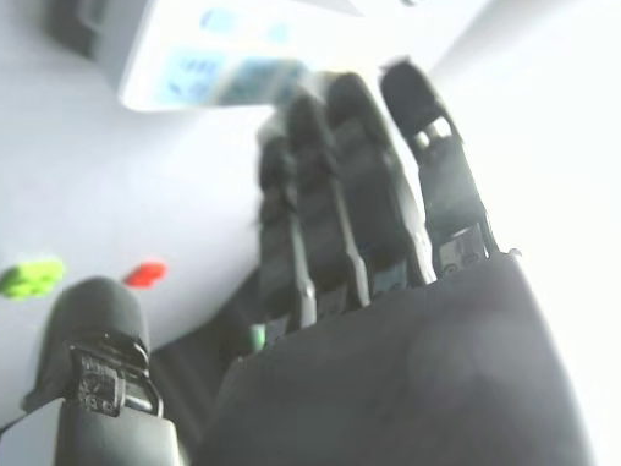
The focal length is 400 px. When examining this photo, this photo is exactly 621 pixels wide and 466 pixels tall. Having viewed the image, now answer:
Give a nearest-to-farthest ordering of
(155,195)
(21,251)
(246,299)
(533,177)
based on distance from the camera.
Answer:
(21,251), (155,195), (533,177), (246,299)

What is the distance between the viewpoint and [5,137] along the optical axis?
19.6cm

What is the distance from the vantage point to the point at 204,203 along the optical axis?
386mm

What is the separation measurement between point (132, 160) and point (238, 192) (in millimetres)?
151

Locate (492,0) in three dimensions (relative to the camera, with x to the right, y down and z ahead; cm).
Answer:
(19.8, -25.4, 43.2)

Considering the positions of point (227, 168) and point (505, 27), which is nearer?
point (227, 168)

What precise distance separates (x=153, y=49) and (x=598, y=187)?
0.543m

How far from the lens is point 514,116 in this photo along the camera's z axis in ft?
1.648

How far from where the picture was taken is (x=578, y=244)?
53.4cm

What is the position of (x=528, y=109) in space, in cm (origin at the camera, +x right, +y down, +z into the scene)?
(27.2, -15.4, 49.1)

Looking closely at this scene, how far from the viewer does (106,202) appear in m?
0.289

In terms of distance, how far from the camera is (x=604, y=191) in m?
0.494

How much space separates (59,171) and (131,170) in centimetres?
4.9

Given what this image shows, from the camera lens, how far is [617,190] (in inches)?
19.15

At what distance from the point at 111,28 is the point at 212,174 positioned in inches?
7.15

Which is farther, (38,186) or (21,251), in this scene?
(21,251)

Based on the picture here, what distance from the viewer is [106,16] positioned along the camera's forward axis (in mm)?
173

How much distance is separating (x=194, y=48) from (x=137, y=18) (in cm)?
2.9

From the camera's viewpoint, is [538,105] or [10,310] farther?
[538,105]

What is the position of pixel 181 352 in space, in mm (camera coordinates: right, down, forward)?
(-247, 230, 762)

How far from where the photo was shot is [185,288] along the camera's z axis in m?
0.559

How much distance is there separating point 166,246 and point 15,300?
0.445 ft

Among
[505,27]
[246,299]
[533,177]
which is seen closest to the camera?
[505,27]
